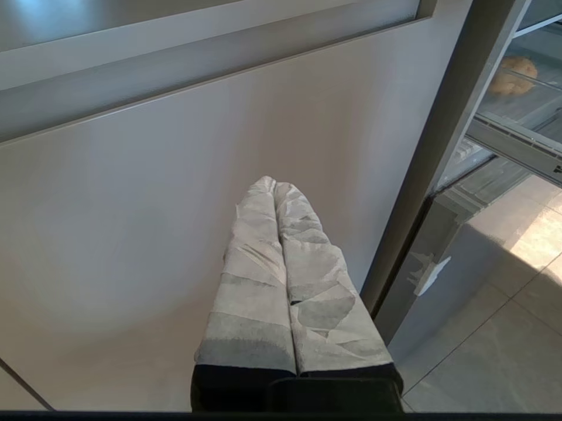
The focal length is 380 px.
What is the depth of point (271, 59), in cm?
29.7
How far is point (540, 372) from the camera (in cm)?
119.1
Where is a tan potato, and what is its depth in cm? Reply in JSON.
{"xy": [506, 85], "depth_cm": 65.4}
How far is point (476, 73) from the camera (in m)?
0.46
